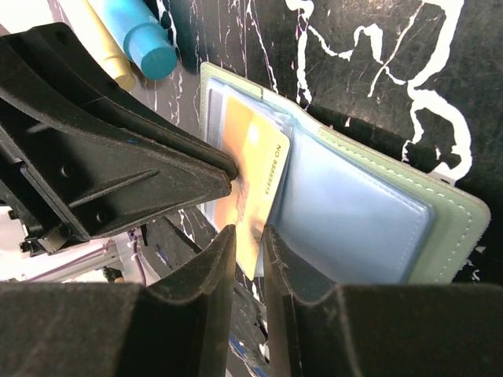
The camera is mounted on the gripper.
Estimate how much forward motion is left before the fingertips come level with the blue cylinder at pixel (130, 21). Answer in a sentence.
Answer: The gripper's remaining advance to be level with the blue cylinder at pixel (130, 21) is 0.125 metres.
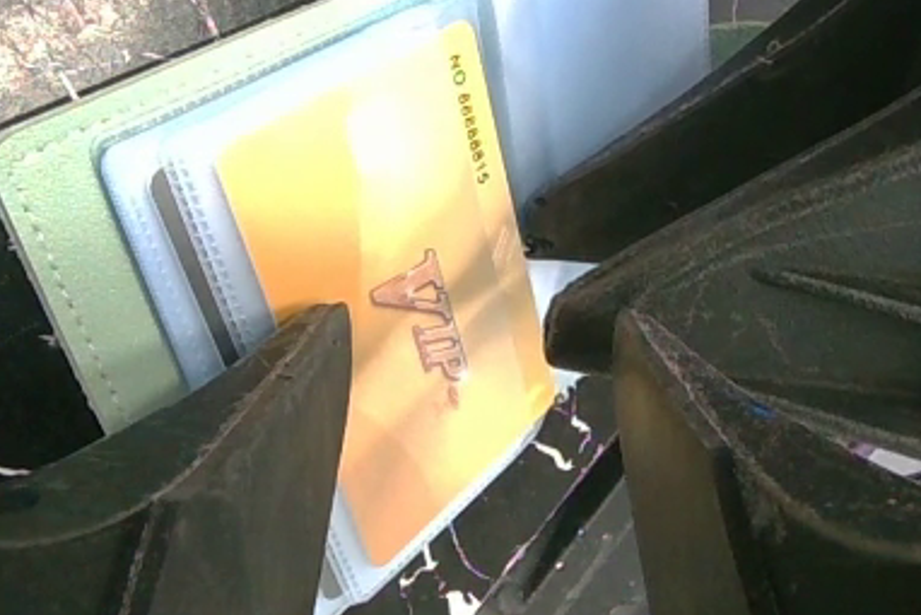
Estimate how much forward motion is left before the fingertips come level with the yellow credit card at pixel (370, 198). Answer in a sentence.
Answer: The gripper's remaining advance to be level with the yellow credit card at pixel (370, 198) is 0.019 metres.
